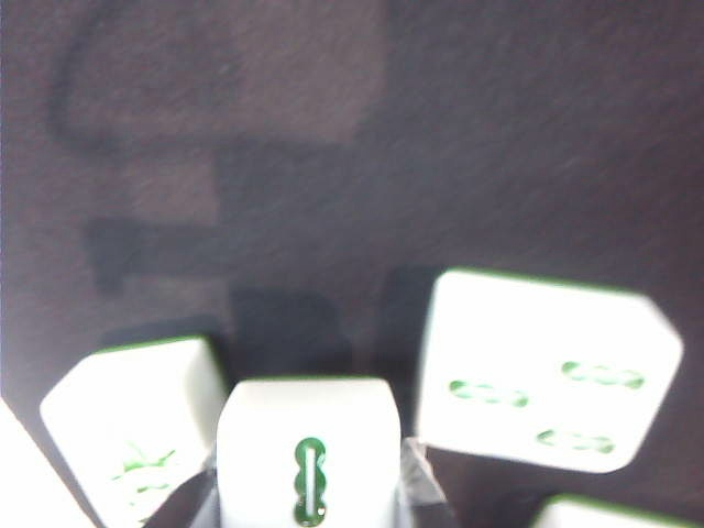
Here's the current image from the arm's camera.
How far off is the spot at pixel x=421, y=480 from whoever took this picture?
8.4 cm.
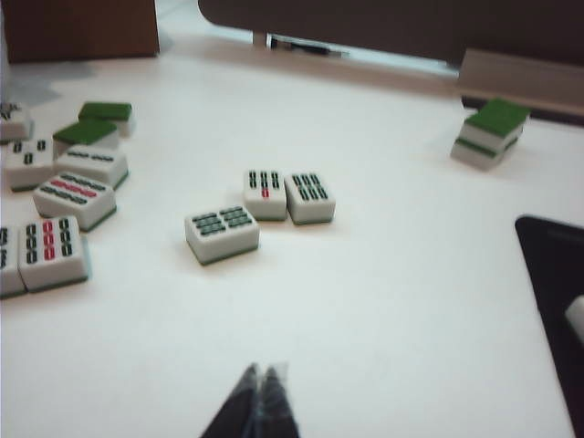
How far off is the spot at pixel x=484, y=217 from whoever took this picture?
36.3 cm.
